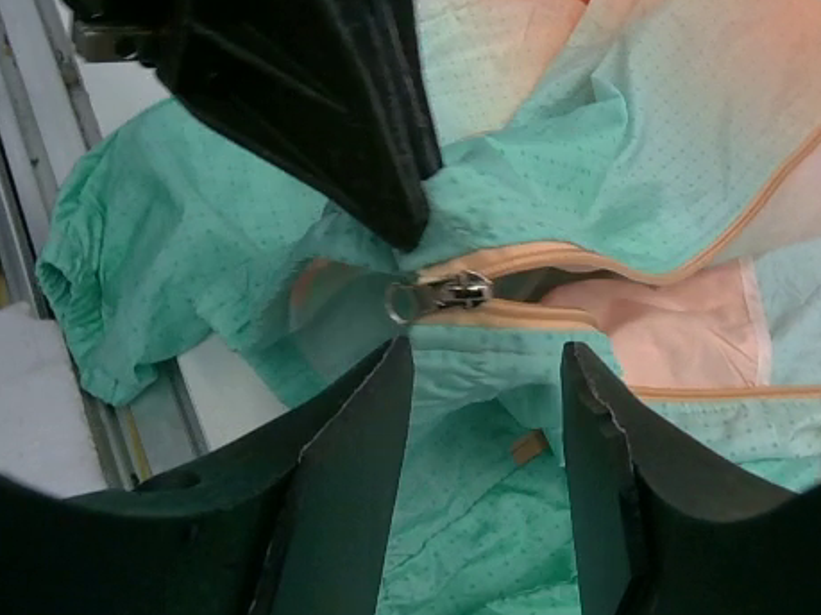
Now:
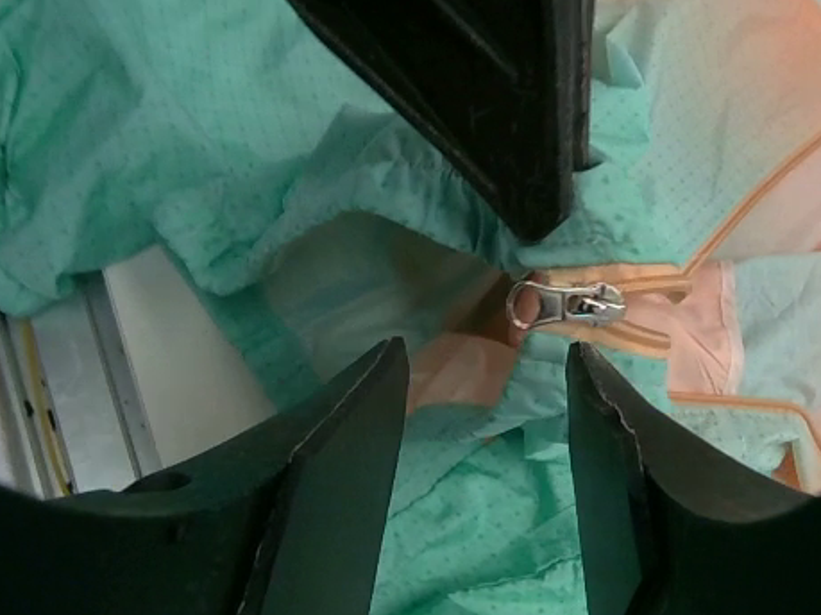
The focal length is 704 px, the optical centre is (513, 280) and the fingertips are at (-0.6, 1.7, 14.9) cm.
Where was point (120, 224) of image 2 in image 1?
[183, 318]
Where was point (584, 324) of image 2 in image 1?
[460, 310]
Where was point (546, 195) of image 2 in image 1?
[398, 205]
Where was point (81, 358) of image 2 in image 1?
[170, 434]
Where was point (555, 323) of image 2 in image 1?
[432, 314]
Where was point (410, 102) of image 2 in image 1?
[287, 157]
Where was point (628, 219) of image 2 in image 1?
[482, 209]
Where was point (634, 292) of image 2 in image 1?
[504, 274]
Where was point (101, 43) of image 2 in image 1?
[151, 179]
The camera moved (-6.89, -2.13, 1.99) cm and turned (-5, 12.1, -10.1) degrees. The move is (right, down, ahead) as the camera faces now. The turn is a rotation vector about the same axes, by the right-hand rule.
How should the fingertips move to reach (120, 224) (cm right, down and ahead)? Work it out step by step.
Same point in image 1: (183, 318)
Lens distortion: small
Without the rotation = (183, 318) rotated by (5, -12.1, 10.1) degrees = (-18, 177)
Shift in x = -18 - 120 = -138 px
Pixels from centre = -18 - 513 = -531 px
Depth = (focal length * move right - pixels from centre * move ahead) / shift = (704 * (-6.89) - (-531) * 1.99) / (-138) = (-4850.56 - (-1056.69)) / (-138) = -3793.87 / (-138) = 27.5 cm
Right of the camera: about -15.6 cm
Down from the camera: about -2.2 cm
Offset = (right, down, depth) - fingertips = (-15.6, -2.2, 27.5) - (-0.6, 1.7, 14.9) = (-15.0, -3.9, 12.6) cm
Between the fingers? no
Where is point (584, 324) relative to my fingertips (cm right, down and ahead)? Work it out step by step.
Same point in image 1: (460, 310)
Lens distortion: small
Without the rotation = (460, 310) rotated by (5, -12.1, 10.1) degrees = (307, 225)
Shift in x = 307 - 584 = -277 px
Pixels from centre = 307 - 513 = -206 px
Depth = (focal length * move right - pixels from centre * move ahead) / shift = (704 * (-6.89) - (-206) * 1.99) / (-277) = (-4850.56 - (-409.94)) / (-277) = -4440.62 / (-277) = 16.0 cm
Right of the camera = (x - centre x) * depth / focal length = (584 - 513) * 16.0 / 704 = 1.6 cm
Down from the camera = (y - centre y) * depth / focal length = (324 - 280) * 16.0 / 704 = 1.0 cm
Offset = (right, down, depth) - fingertips = (1.6, 1.0, 16.0) - (-0.6, 1.7, 14.9) = (2.2, -0.7, 1.1) cm
Between the fingers? maybe
